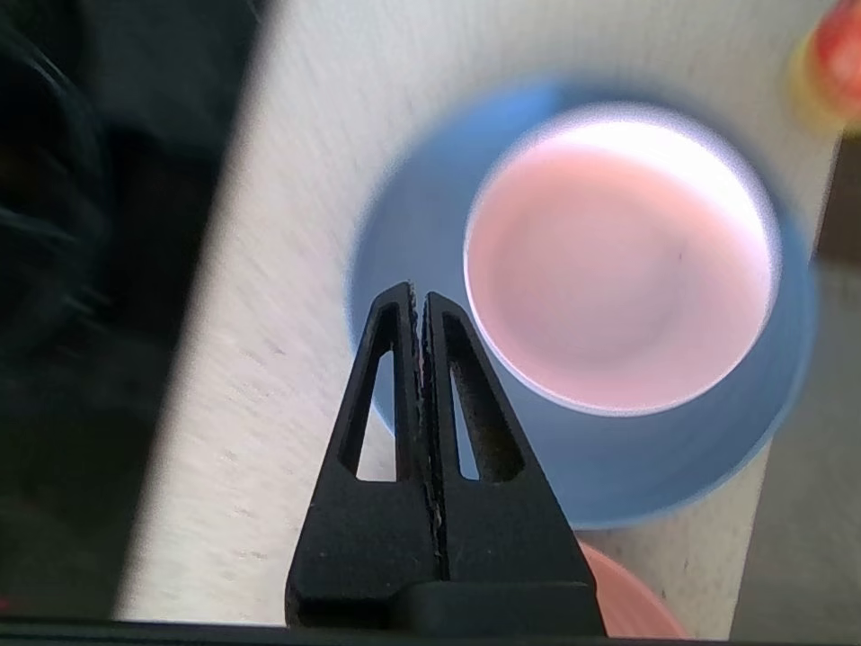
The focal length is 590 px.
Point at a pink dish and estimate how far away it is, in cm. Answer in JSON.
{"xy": [619, 250], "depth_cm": 27.7}
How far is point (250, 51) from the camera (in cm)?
30.7
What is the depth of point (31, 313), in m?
0.299
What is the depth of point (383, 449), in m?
0.272
